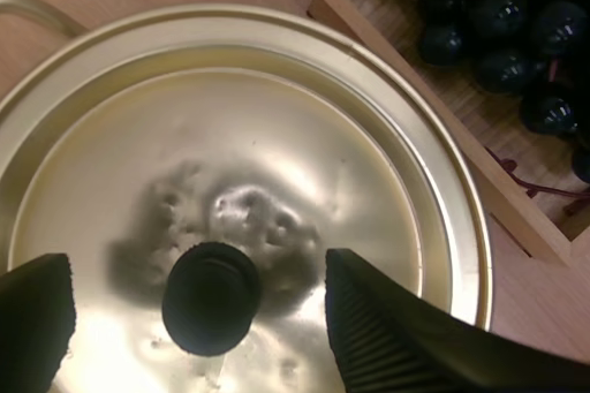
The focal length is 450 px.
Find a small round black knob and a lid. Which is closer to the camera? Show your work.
Small round black knob: at (210, 296), depth: about 11.2 cm
Lid: at (220, 143), depth: about 14.0 cm
Depths: 11.2 < 14.0
Closer to the camera: small round black knob
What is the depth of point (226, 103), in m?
0.143
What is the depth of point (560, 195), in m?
0.207
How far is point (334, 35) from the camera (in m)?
0.138
